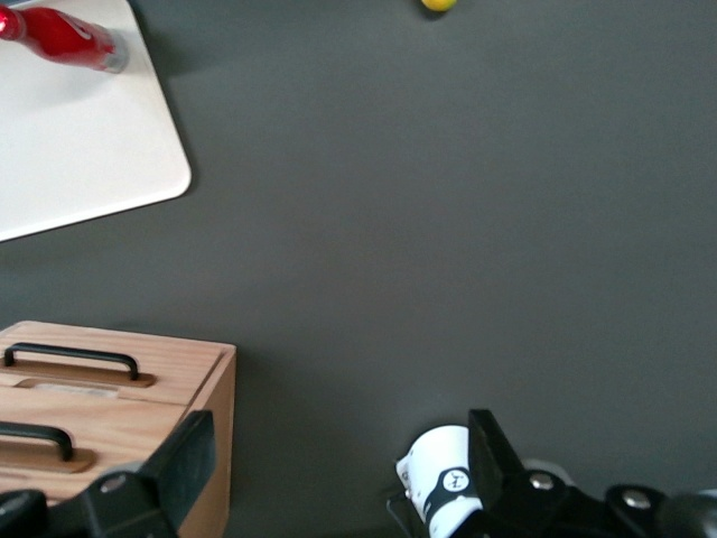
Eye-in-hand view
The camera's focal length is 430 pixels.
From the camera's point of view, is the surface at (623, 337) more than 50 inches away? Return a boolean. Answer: False
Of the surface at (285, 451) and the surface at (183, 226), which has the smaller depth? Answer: The surface at (183, 226).
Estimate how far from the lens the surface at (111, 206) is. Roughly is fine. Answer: 24 inches.
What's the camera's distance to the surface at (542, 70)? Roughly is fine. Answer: 22 inches.
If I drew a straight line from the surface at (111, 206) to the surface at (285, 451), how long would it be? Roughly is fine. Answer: 19 inches.
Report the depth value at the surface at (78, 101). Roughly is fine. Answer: 22 inches.
